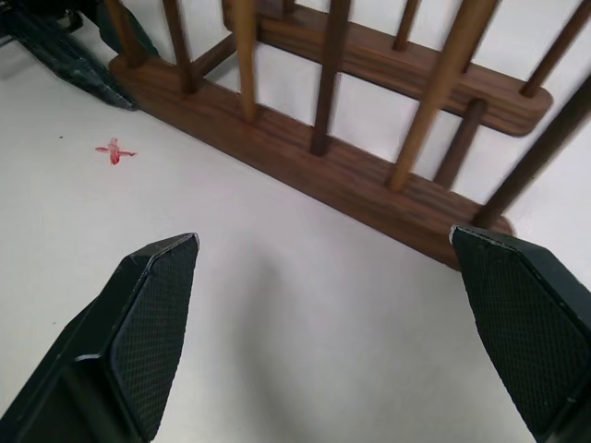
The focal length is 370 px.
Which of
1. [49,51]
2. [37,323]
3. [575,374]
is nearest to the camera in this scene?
[575,374]

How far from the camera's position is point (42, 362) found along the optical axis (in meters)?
0.056

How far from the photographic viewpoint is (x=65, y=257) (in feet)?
0.480

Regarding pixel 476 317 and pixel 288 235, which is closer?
pixel 476 317

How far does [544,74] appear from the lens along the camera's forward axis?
187 millimetres

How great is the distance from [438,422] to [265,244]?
88 millimetres

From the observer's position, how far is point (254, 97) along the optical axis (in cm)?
16.5

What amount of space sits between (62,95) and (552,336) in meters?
0.237

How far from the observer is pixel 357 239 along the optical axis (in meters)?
0.157

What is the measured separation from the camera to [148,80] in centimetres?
18.5

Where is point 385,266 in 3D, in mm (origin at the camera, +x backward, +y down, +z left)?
(-150, 19, -39)

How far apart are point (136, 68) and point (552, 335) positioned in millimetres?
204

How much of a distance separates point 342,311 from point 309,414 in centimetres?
3.8

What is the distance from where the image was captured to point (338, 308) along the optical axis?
0.139 meters

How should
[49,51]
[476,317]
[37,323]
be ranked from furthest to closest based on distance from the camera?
[49,51] → [37,323] → [476,317]

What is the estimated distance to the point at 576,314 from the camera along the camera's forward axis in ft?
0.198

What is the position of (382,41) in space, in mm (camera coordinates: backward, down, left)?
(-219, -107, -55)

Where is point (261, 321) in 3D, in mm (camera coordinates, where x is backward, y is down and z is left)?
(-134, 37, 11)

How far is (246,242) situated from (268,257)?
1.2 centimetres

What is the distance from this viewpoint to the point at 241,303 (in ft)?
0.452

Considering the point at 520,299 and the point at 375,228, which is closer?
the point at 520,299

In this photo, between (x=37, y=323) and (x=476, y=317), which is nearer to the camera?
(x=476, y=317)

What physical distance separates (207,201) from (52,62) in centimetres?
11.8
